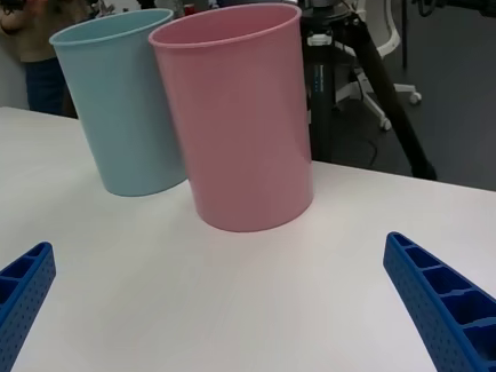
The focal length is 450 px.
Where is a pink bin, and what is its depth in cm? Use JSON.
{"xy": [238, 99], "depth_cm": 42.8}
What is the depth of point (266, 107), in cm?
43.7
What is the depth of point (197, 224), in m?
0.524
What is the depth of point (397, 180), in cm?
53.6
